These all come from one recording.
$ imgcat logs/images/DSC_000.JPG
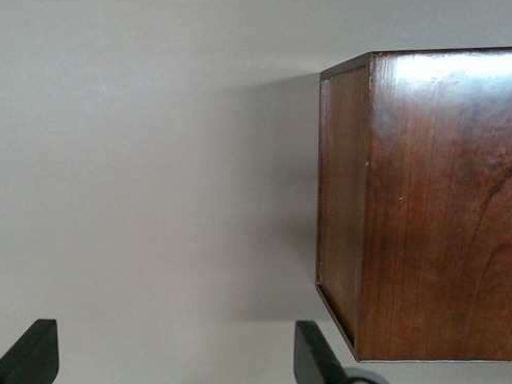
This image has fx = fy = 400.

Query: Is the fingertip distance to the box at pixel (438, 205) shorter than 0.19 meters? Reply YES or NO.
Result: NO
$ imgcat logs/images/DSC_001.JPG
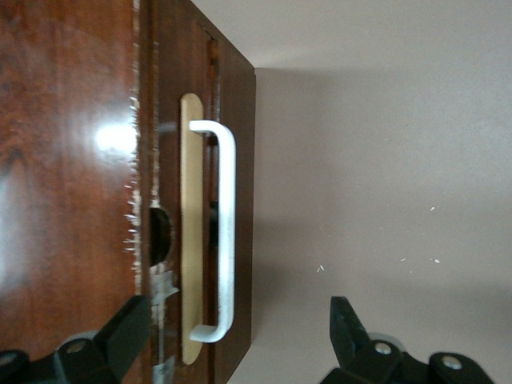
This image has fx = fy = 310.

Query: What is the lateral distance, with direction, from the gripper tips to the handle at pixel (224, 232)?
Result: 0.014 meters left, approximately.
